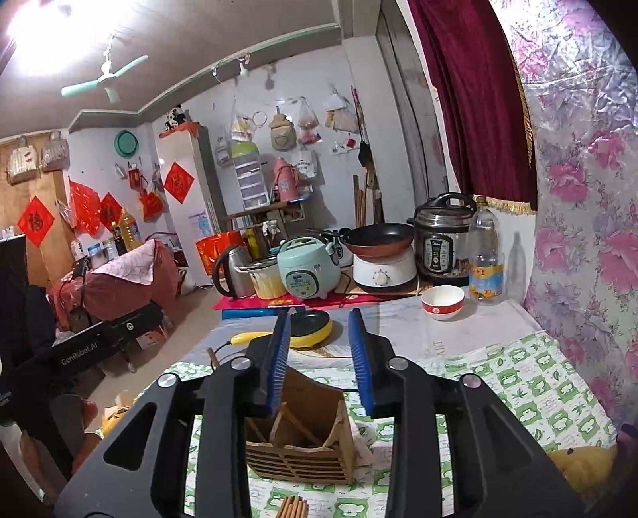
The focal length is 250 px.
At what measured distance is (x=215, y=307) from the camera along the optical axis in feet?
3.316

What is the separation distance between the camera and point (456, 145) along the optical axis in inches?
30.24

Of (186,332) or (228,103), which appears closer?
(186,332)

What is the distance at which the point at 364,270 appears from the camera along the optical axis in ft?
2.651

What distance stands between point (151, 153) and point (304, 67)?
2.105 m

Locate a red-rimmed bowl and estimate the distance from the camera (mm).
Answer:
(443, 303), 573 mm

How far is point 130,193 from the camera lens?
2203 mm

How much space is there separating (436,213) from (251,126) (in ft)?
7.092

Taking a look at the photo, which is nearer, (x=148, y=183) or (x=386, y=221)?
(x=386, y=221)

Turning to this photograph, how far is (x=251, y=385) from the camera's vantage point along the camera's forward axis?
0.221 ft

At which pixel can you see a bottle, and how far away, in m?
(485, 254), 0.555 m

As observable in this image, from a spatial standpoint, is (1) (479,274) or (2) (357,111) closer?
(1) (479,274)

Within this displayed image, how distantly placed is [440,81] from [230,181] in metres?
2.250

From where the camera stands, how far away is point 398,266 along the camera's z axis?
76.3cm

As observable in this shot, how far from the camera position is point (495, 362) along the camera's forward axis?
0.356 meters

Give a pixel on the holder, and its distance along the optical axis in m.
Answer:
(302, 442), 0.241 m

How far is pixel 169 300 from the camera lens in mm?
1797

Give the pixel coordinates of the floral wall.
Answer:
[578, 239]

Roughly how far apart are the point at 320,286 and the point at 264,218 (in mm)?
1478

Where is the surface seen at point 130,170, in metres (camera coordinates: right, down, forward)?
(-2.266, -1.012, 2.160)

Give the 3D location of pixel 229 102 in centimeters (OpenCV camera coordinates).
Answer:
(-96.5, -163.5, 212.3)
